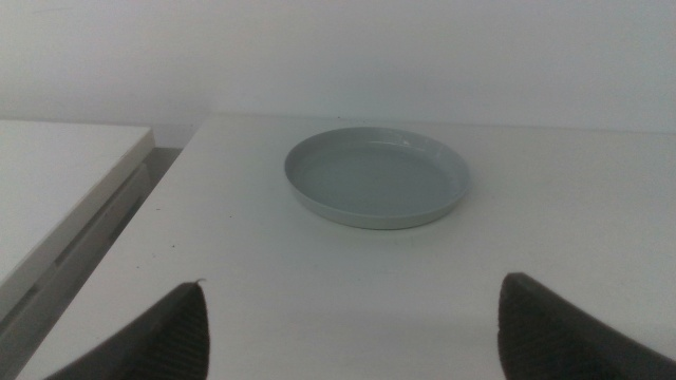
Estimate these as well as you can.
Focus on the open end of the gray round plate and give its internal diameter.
173 mm
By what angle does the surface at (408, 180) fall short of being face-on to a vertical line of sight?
1°
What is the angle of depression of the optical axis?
32°
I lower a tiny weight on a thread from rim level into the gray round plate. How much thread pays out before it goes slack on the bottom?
18 mm
